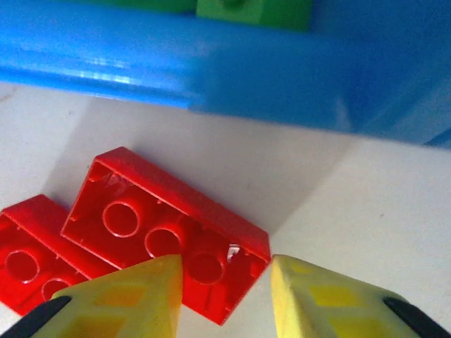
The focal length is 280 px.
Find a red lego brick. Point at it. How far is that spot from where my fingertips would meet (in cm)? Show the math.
Where the fingertips would meet: at (228, 268), depth ≈ 9.4 cm
Red lego brick: at (134, 215), depth ≈ 9.3 cm
Ahead = object depth - fingertip depth = 9.3 - 9.4 = -0.1 cm
Right of the fingertips ≈ -3.2 cm
Down from the fingertips ≈ -1.8 cm
Total distance = sqrt(ahead^2 + right^2 + down^2) = sqrt((-0.1)^2 + (-3.2)^2 + (-1.8)^2) = 3.7 cm
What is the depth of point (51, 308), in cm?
6.0
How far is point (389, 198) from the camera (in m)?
0.105
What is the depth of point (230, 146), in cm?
10.5
